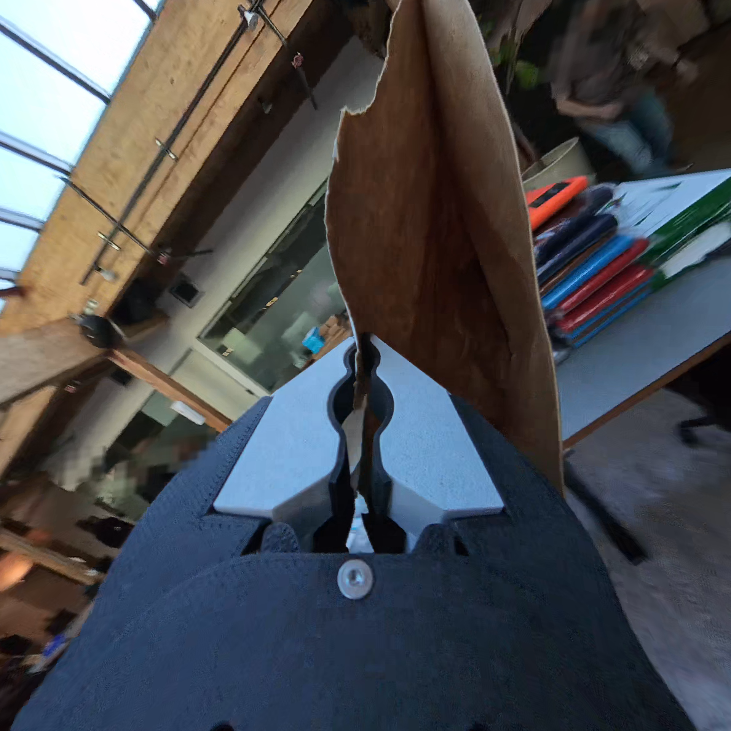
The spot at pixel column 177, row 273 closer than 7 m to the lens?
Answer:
yes
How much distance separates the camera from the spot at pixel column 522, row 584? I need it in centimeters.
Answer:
The spot at pixel column 522, row 584 sits about 5.2 cm away.
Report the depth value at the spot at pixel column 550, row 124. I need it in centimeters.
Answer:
About 278.0 cm from the camera.
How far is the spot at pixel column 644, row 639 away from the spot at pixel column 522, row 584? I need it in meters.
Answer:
My estimate is 1.701 m.
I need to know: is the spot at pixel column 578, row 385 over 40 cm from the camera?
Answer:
yes
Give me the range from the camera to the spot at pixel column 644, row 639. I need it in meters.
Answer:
It's about 1.091 m away.
